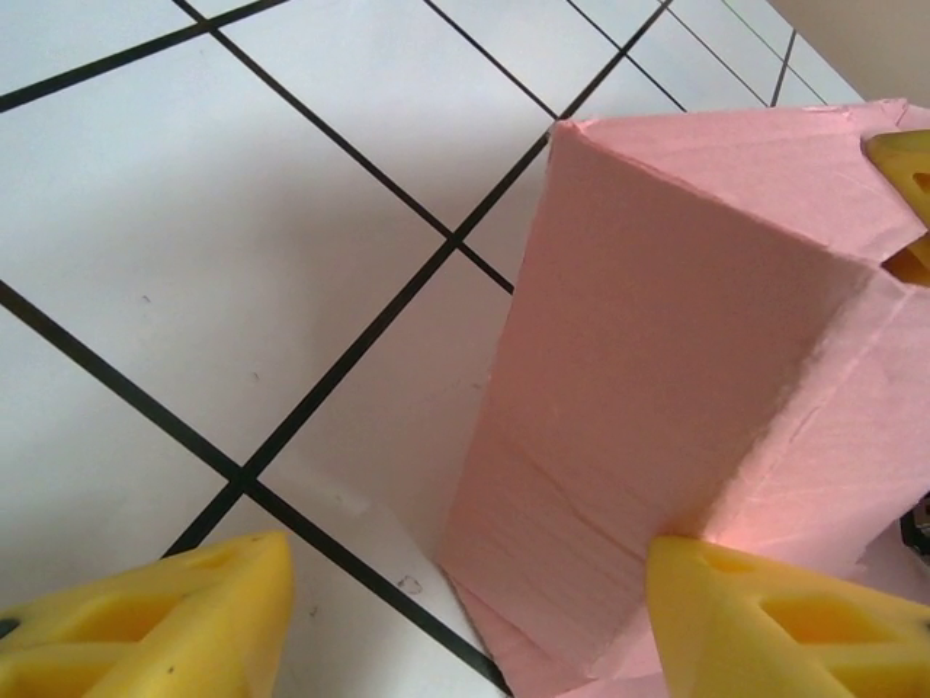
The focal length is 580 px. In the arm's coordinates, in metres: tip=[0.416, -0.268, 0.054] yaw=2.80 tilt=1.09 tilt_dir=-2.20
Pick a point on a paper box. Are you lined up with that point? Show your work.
Paper box: pixel (683, 364)
Where the gripper would land if lowered vertically: (377, 598)
Offset right in the image ≈ 0.009 m
Offset up in the image ≈ 0.019 m
Image right, in the arm's axes = (cos(yaw), sin(yaw)) = (cos(2.80), sin(2.80)) = (-0.942, 0.335)
Image up, in the arm's axes = (-sin(yaw), cos(yaw)) = (-0.335, -0.942)
Move = offset right * image right + offset up * image up = 0.009 * (-0.942, 0.335) + 0.019 * (-0.335, -0.942) = (-0.015, -0.015) m
Goal = tip + move = (0.416, -0.268) + (-0.015, -0.015) = (0.401, -0.283) m
Length of the move = sqrt((-0.015)^2 + (-0.015)^2) = 0.021 m
Lined up (within 0.02 m)? 0.021 >= 0.02, so no
